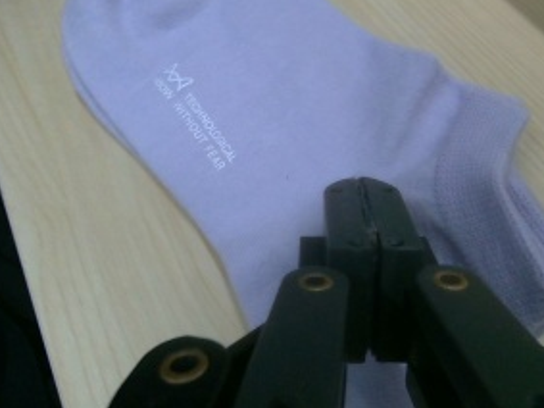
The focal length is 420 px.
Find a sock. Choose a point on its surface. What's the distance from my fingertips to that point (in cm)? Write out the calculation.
Where the fingertips would meet: pixel (351, 216), depth ~ 11.2 cm
Sock: pixel (264, 102), depth ~ 12.0 cm
Forward = object depth - fingertip depth = 12.0 - 11.2 = 0.8 cm
Right of the fingertips ~ -2.4 cm
Down from the fingertips ~ -3.2 cm
Distance = sqrt(forward**2 + right**2 + down**2) = sqrt(0.8**2 + (-2.4)**2 + (-3.2)**2) = 4.1 cm
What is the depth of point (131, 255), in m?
0.12
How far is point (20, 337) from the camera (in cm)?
20.2
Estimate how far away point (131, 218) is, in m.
0.12
